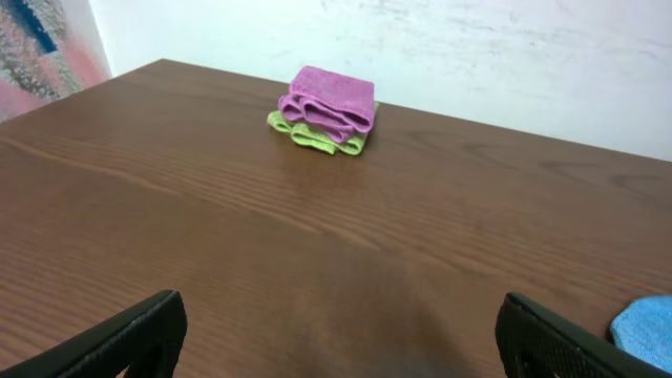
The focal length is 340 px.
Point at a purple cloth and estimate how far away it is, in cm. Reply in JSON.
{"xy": [328, 101], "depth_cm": 42.2}
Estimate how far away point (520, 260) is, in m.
0.333
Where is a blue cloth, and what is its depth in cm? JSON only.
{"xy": [643, 324], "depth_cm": 28.6}
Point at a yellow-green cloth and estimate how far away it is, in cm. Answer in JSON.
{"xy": [307, 135], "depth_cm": 44.2}
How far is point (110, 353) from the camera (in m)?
0.066
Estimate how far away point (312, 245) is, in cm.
32.6
